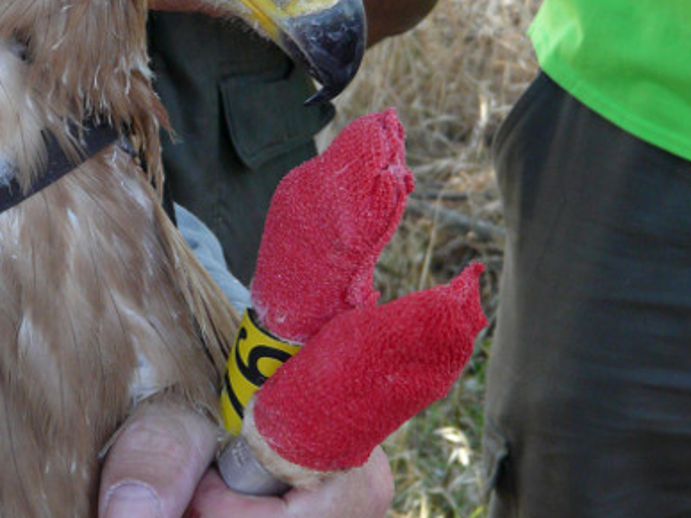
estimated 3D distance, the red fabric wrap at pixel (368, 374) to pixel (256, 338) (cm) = 5
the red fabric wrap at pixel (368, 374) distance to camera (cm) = 60
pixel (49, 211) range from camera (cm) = 68
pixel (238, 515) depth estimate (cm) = 66
